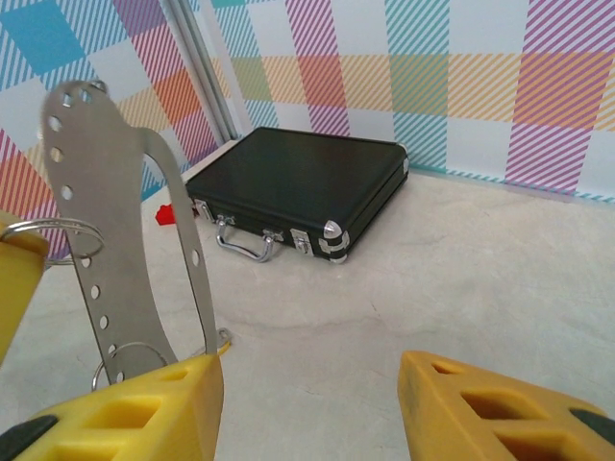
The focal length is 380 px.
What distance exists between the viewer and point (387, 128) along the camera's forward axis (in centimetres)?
62.2

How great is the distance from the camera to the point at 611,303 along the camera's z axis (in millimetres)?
359

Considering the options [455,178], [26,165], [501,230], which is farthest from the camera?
[26,165]

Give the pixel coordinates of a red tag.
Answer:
[166,214]

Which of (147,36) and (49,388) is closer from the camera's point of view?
(49,388)

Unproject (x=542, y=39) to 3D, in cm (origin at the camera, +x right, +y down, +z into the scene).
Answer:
(27.1, -21.7, 42.3)

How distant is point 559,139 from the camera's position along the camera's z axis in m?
0.473

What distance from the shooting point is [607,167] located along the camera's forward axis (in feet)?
1.505

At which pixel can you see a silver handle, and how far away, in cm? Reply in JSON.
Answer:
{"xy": [245, 251], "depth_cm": 52.7}

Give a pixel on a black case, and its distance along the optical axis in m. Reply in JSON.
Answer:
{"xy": [298, 182], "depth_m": 0.524}

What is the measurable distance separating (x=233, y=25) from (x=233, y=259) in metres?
0.448

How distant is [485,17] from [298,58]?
12.09 inches

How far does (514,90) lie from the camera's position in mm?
472

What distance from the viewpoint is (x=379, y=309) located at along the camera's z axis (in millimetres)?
416

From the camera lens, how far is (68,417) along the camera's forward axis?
64mm

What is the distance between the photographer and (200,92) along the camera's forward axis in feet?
2.697

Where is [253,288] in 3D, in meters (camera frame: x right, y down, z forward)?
(-0.064, 0.073, 0.484)

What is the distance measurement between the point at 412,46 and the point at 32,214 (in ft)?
2.177

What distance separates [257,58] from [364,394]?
614 mm

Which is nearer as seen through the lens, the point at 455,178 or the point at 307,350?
the point at 307,350
